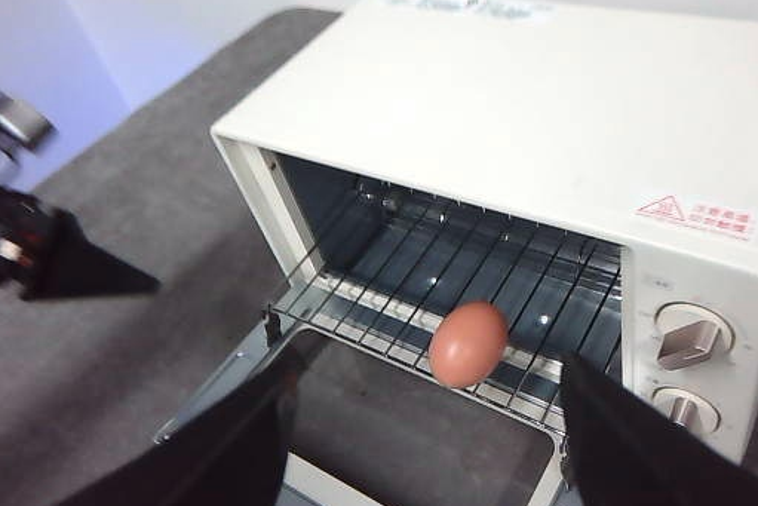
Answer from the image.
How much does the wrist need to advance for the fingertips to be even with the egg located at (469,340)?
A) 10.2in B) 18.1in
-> A
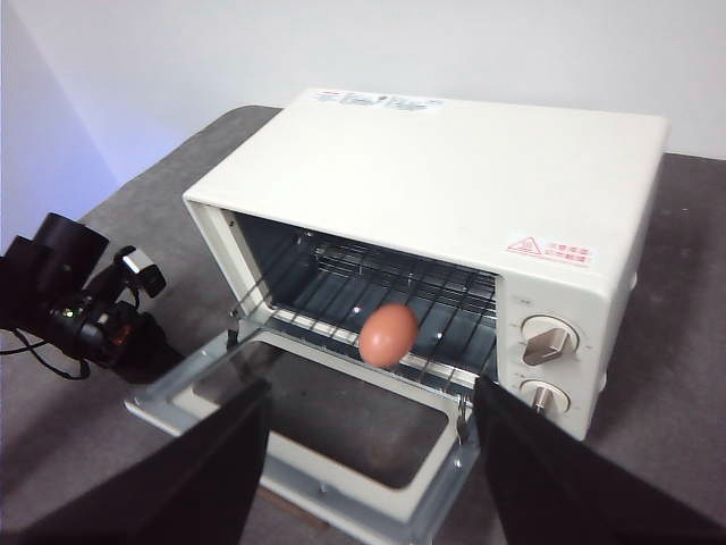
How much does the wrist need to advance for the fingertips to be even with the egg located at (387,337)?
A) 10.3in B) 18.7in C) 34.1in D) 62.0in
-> A
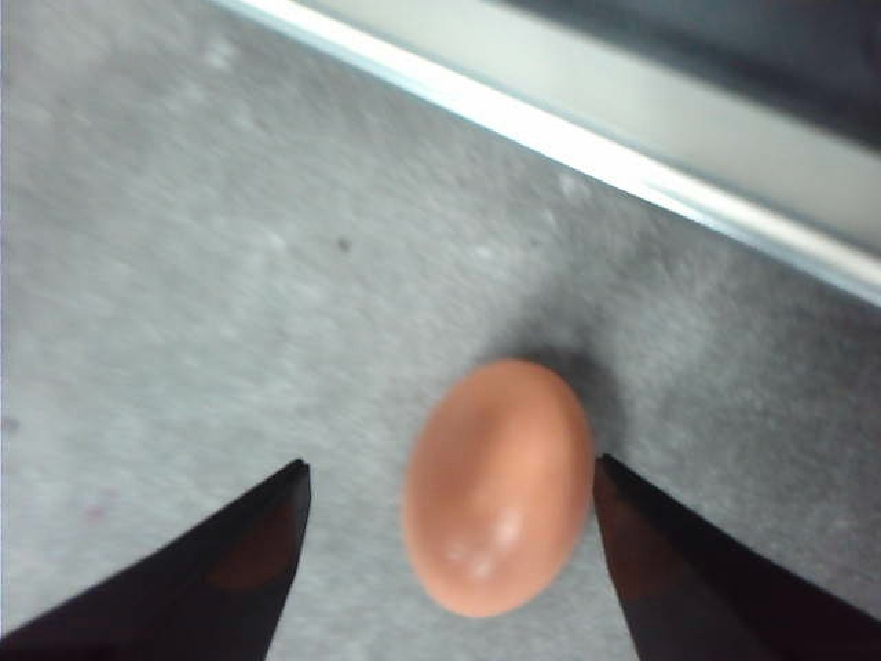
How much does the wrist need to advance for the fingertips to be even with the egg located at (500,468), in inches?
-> 0.3in
